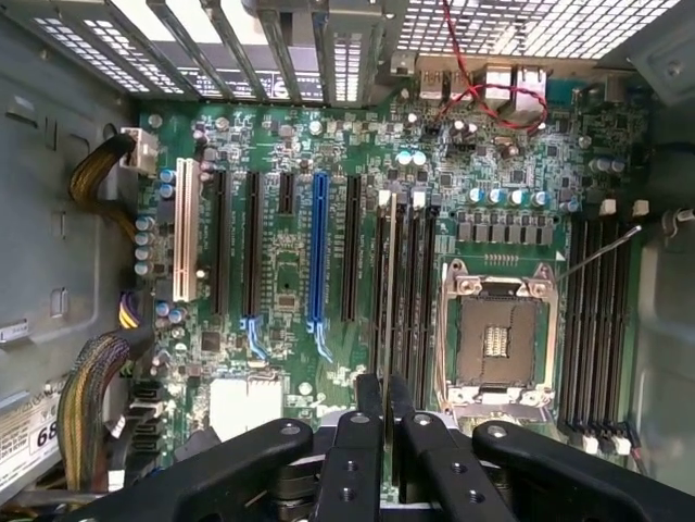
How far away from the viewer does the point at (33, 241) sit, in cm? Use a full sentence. In camera coordinates, the point at (33, 241) has a depth of 18.9 centimeters.
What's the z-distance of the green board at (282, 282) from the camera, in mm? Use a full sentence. The green board at (282, 282) is at a depth of 268 millimeters.
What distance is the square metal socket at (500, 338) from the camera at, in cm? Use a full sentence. The camera is separated from the square metal socket at (500, 338) by 27.1 centimeters.
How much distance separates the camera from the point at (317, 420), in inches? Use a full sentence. In this image, the depth of the point at (317, 420) is roughly 10.7 inches.
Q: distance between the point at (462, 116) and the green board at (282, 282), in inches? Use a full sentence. A straight line from the point at (462, 116) to the green board at (282, 282) would be 6.0 inches long.
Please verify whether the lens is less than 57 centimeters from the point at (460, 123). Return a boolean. true
